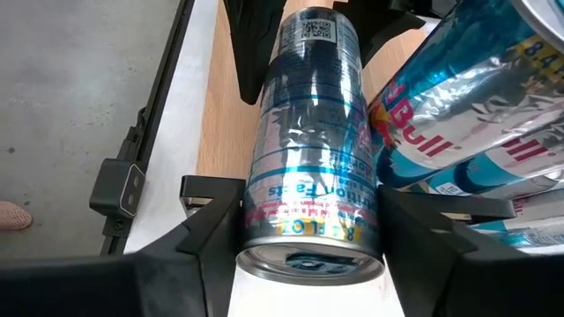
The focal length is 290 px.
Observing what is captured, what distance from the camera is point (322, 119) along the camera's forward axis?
10.4 cm

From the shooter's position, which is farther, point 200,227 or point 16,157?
point 16,157

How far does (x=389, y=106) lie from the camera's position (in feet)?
0.397

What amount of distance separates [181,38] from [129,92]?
953 millimetres

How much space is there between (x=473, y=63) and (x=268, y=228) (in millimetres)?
80

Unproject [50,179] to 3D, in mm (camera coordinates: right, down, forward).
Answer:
(-829, 75, 1012)

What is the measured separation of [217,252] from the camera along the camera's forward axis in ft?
0.204

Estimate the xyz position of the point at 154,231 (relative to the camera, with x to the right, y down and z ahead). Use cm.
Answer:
(-12.9, 7.4, 28.9)

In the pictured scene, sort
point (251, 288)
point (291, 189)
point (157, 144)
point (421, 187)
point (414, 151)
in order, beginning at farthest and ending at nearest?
point (157, 144) > point (251, 288) > point (421, 187) > point (414, 151) > point (291, 189)

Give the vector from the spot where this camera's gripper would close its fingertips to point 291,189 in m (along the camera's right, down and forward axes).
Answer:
(-0.007, -0.009, -0.020)

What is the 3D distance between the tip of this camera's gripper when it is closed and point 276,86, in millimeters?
52

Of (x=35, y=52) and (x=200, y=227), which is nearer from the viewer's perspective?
(x=200, y=227)

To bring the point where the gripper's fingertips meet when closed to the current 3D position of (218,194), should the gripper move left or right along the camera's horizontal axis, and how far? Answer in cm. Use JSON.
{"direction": "left", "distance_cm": 4.1}

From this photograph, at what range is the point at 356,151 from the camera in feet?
0.322

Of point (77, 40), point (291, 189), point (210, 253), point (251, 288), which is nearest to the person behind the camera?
point (210, 253)

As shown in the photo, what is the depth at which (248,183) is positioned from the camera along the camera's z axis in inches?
4.14

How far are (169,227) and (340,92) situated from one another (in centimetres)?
24.8

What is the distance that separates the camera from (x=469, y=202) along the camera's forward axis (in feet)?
0.551

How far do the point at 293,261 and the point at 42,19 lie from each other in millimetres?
1653

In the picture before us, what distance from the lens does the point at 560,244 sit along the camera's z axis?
0.272m

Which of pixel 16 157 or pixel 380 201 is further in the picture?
pixel 16 157

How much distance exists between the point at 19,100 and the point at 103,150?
1.228ft

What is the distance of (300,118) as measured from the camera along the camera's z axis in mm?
105

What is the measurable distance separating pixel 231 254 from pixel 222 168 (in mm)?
109

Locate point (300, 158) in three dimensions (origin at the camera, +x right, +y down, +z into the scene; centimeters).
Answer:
(0.6, 0.0, 9.3)

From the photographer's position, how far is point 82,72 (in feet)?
3.843

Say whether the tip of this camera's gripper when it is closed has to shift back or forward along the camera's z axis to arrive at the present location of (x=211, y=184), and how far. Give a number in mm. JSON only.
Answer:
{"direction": "forward", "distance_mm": 30}
